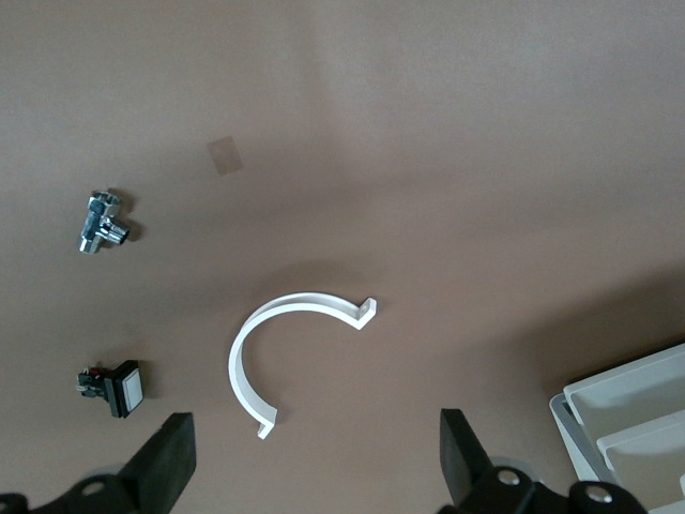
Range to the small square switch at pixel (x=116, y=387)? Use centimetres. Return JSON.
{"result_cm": 41.7}
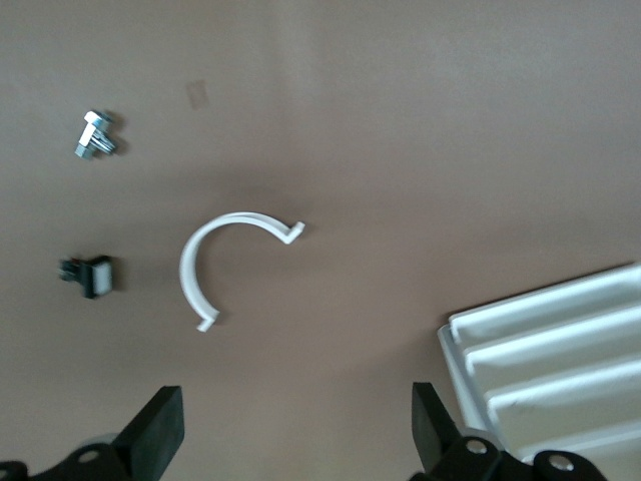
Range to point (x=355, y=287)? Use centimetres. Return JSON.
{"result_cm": 51.2}
